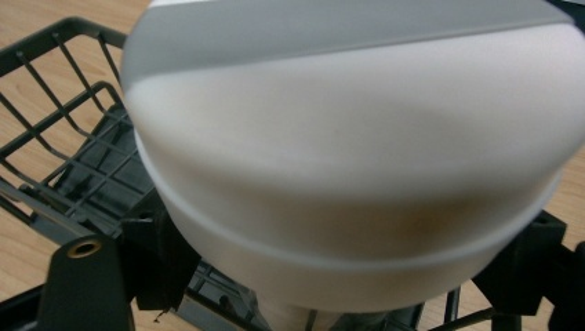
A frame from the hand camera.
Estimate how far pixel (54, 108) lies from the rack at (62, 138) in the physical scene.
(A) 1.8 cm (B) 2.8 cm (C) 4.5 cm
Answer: C
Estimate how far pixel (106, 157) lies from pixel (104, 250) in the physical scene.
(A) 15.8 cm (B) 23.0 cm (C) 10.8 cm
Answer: A
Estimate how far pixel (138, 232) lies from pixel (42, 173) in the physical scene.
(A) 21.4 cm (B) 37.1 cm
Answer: A
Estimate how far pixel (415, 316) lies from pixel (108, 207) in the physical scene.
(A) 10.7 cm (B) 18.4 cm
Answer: B
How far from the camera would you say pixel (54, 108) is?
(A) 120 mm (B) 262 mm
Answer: B
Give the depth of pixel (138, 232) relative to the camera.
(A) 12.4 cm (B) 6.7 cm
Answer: B
